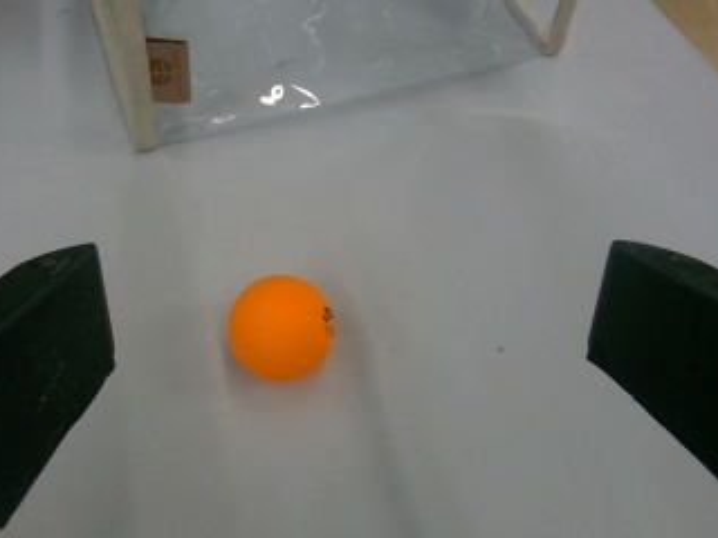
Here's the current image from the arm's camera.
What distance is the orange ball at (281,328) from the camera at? 16.7 cm
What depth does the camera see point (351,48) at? 29.0 cm
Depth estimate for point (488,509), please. 18.2 cm
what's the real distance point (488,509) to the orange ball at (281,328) 10.1 cm
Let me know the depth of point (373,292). 21.8 cm
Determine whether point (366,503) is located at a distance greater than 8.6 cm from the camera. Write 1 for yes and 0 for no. 1
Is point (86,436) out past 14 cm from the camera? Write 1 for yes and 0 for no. 1
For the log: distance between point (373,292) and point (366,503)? 8.5 cm
